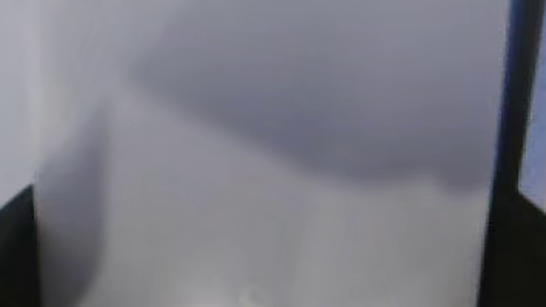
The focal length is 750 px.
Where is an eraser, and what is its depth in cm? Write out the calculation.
Pixel: (264, 80)
Endpoints: (40, 157), (494, 157)
Size in the image = 494 - 40 = 454 px
Actual size: about 6.0 cm
Distance from the camera = focal length * actual size / size in the image = 750 * 6.0 / 454 = 9.9 cm
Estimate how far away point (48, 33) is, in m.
0.097
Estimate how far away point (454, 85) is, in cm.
9.9
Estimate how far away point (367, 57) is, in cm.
9.8
